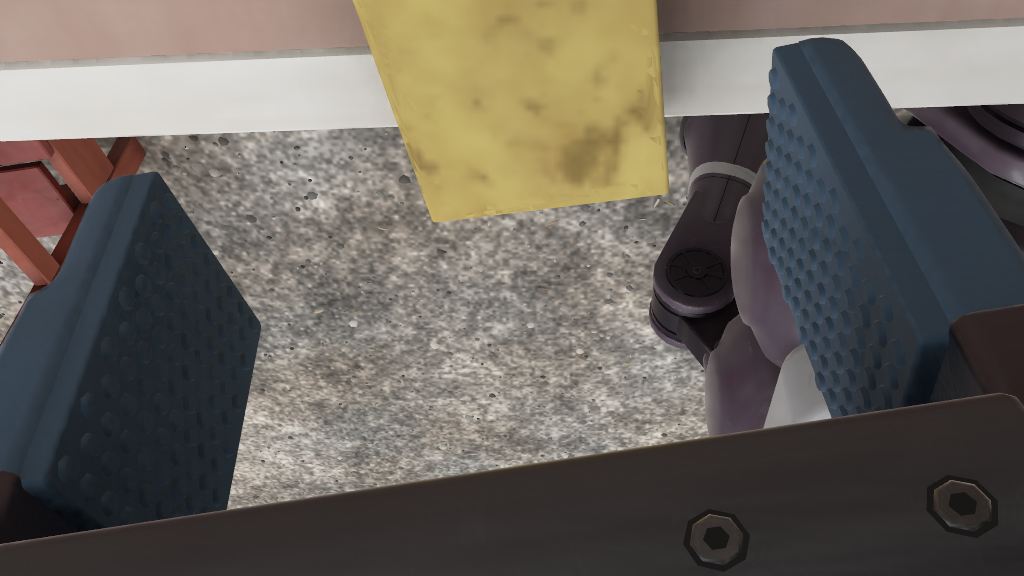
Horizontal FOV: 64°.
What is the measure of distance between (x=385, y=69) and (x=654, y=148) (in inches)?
2.08

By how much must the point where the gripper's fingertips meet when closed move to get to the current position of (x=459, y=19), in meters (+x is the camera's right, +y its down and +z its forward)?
(-0.004, -0.032, 0.008)

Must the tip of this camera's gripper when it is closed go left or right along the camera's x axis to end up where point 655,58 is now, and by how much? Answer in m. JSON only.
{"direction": "right", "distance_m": 0.030}

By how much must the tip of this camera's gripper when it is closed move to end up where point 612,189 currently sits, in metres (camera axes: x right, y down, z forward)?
(0.025, -0.007, 0.034)

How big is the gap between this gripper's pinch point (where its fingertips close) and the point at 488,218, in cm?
98.4

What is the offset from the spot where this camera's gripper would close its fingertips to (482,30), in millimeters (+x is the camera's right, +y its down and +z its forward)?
(0, -31, 9)

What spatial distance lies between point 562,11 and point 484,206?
0.152ft

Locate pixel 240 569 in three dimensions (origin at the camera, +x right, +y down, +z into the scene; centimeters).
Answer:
(-2.2, 2.3, 6.7)

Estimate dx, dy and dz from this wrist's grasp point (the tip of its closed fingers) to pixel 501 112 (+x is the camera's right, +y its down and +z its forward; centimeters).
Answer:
(0.3, -1.9, 2.1)

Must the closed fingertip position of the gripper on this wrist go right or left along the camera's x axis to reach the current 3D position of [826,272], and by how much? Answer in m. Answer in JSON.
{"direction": "right", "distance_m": 0.045}

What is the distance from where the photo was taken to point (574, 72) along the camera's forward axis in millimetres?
145

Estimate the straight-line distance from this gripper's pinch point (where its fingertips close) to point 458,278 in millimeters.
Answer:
1076

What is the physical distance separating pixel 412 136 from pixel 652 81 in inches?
1.82

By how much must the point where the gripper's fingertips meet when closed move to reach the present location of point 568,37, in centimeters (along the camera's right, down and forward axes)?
(1.5, -3.0, 0.9)

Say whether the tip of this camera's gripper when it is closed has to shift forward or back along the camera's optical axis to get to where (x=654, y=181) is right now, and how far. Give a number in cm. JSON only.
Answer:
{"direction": "forward", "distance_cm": 3.3}

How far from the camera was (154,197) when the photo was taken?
11.9 cm

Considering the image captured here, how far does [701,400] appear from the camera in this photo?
4.658 feet

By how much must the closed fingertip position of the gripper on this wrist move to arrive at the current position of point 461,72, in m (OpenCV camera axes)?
(-0.004, -0.025, 0.015)

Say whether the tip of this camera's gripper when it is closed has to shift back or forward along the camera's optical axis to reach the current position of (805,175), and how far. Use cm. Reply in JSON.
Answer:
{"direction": "back", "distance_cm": 2.7}

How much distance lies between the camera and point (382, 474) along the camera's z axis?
1649 mm
